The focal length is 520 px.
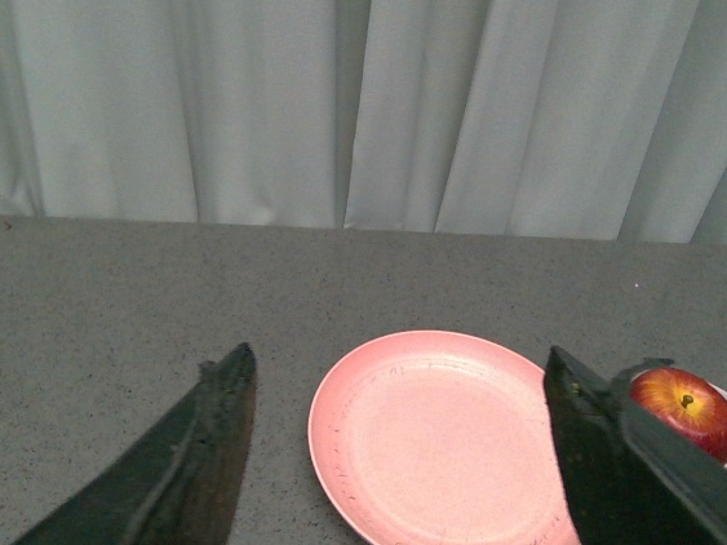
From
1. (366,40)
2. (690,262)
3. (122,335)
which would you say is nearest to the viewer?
(122,335)

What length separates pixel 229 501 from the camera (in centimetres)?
8.6

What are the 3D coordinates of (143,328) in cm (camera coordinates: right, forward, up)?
(-22.1, 51.2, -5.7)

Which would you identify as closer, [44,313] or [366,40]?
[44,313]

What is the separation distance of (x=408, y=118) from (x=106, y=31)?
1.163ft

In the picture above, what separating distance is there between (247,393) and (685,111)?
744mm

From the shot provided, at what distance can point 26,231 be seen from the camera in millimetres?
639

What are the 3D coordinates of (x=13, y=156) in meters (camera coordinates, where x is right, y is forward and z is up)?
(-0.457, 0.651, 0.151)

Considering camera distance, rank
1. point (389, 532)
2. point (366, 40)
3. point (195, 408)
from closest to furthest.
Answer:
point (195, 408) < point (389, 532) < point (366, 40)

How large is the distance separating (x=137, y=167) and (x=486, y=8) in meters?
0.462

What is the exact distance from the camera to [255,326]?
52.6 cm

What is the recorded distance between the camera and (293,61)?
581mm

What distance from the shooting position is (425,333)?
48.9 cm

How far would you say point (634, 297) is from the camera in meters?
0.628

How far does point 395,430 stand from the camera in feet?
1.381

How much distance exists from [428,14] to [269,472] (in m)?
0.491

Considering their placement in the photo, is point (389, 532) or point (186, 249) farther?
point (186, 249)

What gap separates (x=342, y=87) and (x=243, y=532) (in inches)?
19.14

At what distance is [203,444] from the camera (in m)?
0.072

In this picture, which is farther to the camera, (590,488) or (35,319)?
(35,319)

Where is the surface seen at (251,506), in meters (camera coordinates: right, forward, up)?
(-0.080, 0.364, -0.167)

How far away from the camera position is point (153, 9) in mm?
545

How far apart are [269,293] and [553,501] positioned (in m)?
0.343
